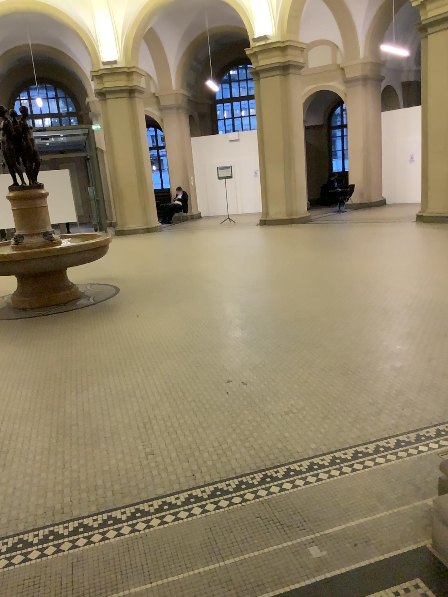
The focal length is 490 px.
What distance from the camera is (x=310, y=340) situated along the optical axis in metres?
4.20

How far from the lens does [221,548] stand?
1946 millimetres

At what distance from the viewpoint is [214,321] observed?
4941 mm

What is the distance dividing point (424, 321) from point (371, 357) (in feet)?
3.20

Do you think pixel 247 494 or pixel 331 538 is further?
pixel 247 494

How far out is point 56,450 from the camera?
279cm

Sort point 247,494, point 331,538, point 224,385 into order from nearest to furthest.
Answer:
point 331,538
point 247,494
point 224,385

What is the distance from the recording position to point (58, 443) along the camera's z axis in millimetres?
2861

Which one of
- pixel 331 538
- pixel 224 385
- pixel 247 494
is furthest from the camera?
pixel 224 385

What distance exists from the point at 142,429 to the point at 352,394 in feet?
4.36

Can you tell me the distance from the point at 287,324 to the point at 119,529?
287cm

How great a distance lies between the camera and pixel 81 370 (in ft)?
13.1

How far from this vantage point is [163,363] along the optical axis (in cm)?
399

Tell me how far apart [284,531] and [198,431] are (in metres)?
0.97

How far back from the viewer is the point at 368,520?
2016 millimetres

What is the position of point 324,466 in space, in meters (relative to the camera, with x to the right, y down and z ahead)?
(0.49, 0.85, 2.41)

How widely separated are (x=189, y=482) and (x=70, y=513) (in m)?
0.55

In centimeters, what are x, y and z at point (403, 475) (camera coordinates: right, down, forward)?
(83, 85, 227)

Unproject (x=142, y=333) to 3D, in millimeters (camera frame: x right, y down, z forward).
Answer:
(-781, 403, 4785)

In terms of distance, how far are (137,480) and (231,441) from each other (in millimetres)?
564

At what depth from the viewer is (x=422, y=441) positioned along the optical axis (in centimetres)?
254
